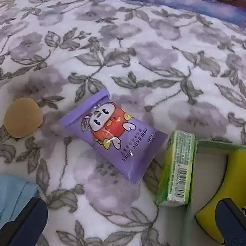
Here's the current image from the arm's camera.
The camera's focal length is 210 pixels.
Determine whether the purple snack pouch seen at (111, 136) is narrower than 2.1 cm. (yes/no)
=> No.
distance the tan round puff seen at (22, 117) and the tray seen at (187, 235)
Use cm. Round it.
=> 22 cm.
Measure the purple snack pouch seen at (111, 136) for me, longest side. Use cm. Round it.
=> 10 cm.
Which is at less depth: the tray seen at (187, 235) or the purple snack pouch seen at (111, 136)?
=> The tray.
